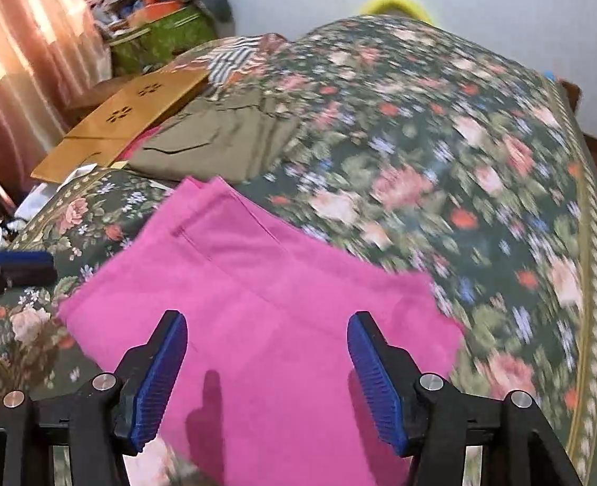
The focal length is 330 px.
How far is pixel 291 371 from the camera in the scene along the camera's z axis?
0.145m

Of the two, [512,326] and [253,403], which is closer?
[253,403]

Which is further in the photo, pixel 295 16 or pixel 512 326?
pixel 295 16

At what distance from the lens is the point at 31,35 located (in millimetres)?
974

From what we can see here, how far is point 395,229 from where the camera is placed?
0.307 meters

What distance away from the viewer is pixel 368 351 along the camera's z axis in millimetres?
86

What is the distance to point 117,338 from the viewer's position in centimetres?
17.9

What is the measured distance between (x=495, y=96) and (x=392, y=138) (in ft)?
0.738

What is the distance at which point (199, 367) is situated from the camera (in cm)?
14.8

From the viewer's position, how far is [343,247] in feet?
0.928

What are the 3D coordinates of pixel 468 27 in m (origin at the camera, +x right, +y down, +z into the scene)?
(0.789, -0.946, 1.073)

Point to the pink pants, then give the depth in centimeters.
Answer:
(275,312), 17.2 centimeters

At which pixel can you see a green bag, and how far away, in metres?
[164, 27], 1.250 metres

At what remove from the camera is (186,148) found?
40.4 centimetres

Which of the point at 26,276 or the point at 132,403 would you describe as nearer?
the point at 132,403

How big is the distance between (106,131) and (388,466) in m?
0.871

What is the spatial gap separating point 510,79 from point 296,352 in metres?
0.576

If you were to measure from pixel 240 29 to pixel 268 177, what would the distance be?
5.357 ft

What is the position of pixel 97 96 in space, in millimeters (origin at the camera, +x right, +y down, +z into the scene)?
(-807, -602, 1045)
